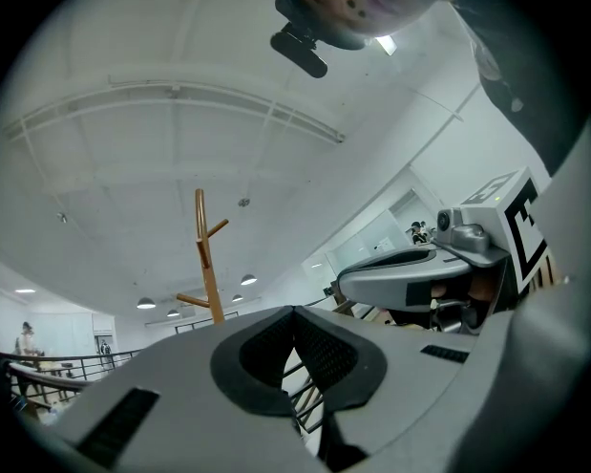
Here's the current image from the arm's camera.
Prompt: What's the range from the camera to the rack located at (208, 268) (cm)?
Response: Roughly 36.0 cm.

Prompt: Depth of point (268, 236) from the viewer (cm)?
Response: Roughly 420.1 cm.

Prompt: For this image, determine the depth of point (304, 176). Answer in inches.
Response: Roughly 117.2 in.

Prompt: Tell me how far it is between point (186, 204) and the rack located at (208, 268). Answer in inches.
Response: Roughly 108.3 in.

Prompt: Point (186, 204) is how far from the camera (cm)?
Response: Roughly 230.1 cm.

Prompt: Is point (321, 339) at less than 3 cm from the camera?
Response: No.

